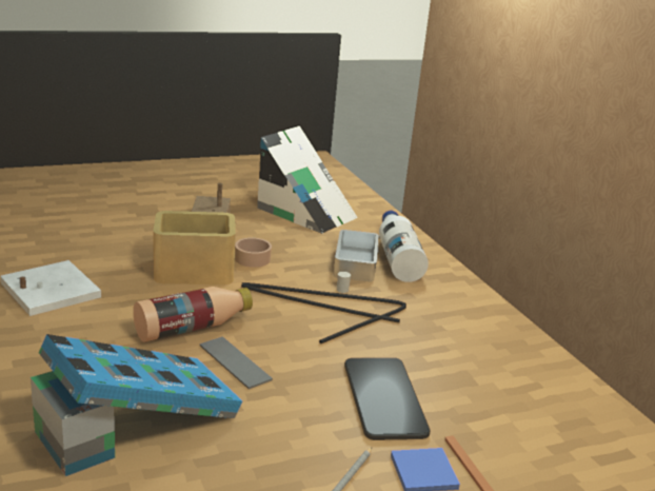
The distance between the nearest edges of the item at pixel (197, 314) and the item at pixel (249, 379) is 0.021 meters.
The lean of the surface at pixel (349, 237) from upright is 0 degrees.
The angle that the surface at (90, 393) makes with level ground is 90 degrees.
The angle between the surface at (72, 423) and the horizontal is 89 degrees.
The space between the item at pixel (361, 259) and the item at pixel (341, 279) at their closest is 0.027 meters.
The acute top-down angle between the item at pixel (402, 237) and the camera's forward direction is 8 degrees.
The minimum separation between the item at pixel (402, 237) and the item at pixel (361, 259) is 0.005 meters.
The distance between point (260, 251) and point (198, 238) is 0.157 meters.
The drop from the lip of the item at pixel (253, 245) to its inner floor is 0.021 meters.
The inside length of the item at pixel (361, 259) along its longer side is 0.103 meters.
